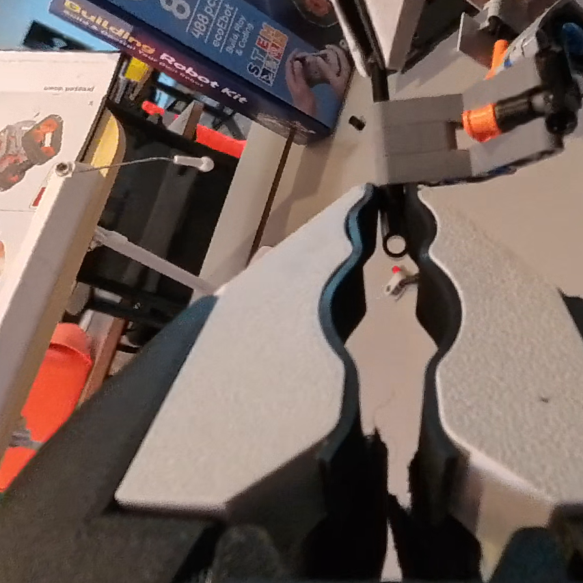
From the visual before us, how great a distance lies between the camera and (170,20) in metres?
0.415

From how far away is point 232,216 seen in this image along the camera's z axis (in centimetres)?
67.4

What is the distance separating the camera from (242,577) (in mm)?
60

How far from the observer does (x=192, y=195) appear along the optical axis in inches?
63.98

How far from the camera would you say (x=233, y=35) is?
1.432 ft

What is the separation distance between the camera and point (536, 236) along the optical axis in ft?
0.753
